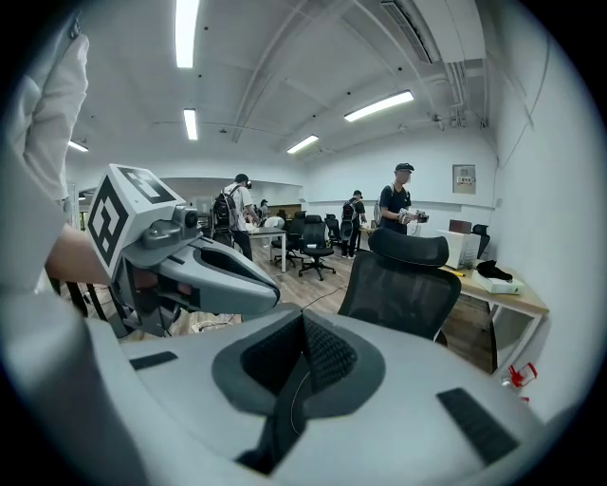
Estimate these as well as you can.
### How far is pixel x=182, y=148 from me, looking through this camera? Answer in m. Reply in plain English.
About 3.02 meters from the camera.

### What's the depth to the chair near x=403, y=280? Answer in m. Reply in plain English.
Roughly 0.56 meters from the viewpoint.

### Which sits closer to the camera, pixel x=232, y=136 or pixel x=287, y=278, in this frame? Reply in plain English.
Pixel x=287, y=278 is closer to the camera.

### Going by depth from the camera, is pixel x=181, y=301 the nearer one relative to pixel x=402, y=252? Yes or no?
Yes.

